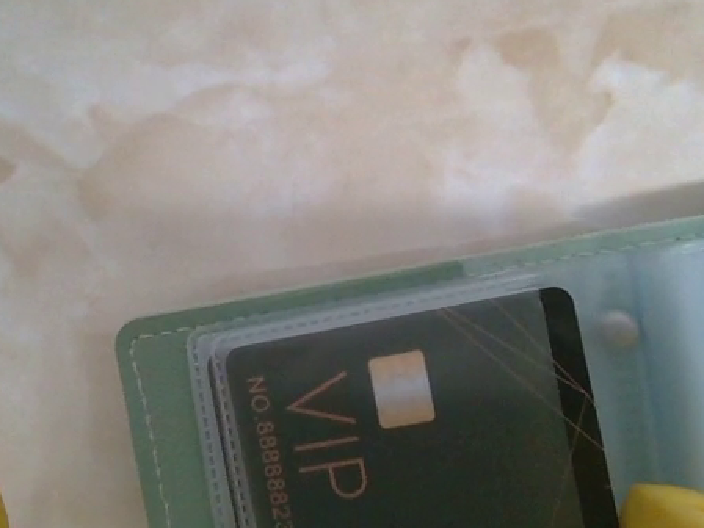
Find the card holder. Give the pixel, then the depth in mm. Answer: (156, 439), 94 millimetres
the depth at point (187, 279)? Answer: 105 millimetres
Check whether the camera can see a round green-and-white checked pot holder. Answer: no
